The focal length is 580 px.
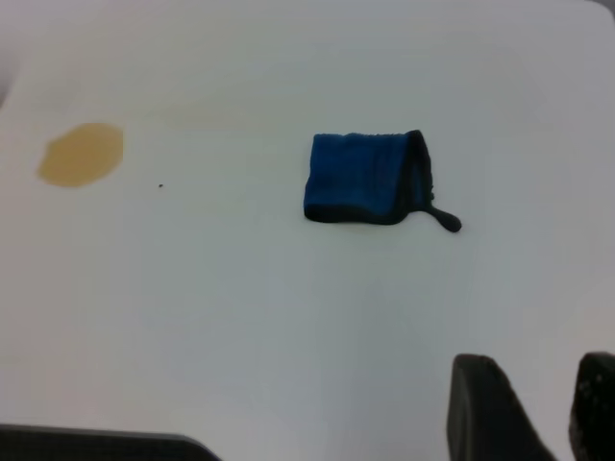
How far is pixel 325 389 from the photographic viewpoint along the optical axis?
37.1 centimetres

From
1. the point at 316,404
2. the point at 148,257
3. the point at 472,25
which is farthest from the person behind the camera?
the point at 472,25

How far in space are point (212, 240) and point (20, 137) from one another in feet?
0.71

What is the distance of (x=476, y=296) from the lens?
0.40m

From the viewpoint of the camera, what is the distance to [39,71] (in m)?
0.56

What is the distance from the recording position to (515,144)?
467 mm

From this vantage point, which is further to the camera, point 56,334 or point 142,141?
point 142,141

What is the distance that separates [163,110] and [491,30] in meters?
0.31

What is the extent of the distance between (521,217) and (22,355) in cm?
36.7

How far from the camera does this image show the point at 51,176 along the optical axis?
0.50 meters

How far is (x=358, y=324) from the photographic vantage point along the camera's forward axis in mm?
394

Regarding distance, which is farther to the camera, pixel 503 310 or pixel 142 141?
pixel 142 141

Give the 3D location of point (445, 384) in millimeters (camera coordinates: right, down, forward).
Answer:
(89, 93, 364)

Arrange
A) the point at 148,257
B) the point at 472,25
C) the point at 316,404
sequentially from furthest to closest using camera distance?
1. the point at 472,25
2. the point at 148,257
3. the point at 316,404

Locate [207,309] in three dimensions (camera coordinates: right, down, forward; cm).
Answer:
(-6.7, 5.3, 41.5)

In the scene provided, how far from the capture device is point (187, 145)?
0.50 meters

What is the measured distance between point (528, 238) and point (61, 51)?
18.25 inches

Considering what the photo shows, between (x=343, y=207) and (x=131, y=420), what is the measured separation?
0.681ft

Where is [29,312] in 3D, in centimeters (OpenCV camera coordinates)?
(-19.8, 5.6, 42.8)

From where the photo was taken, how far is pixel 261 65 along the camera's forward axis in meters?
0.55

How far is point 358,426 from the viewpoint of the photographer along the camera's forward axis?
1.170 feet

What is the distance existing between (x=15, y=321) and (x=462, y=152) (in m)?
0.36

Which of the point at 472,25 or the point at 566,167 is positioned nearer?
the point at 566,167
